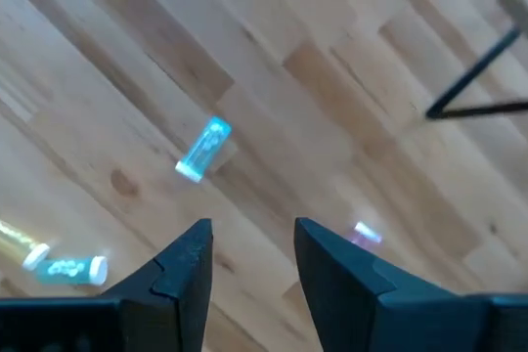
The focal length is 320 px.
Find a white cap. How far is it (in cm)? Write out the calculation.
Position in the image: (99, 260)
Opposite edges: (98, 256), (98, 285)
Size in pixels = 285 − 256 = 29 px
True size ≈ 2.9 cm
Distance = focal length × true size / size in pixels = 320 × 2.9 / 29 = 32.0 cm
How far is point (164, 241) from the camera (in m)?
0.33
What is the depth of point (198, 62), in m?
0.31
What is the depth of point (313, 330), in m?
0.35
